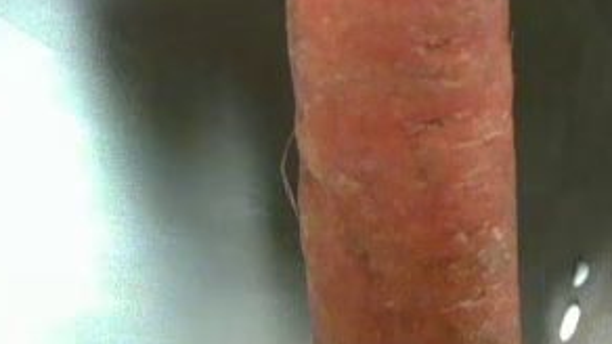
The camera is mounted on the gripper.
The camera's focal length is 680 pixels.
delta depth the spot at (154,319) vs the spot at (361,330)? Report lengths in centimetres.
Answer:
Depth difference is 2.6 cm.
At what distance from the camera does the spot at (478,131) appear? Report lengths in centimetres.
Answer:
The depth is 6.8 cm.
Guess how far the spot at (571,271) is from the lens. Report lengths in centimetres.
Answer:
It's about 10.4 cm away.
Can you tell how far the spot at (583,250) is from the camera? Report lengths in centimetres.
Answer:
10.2 cm.
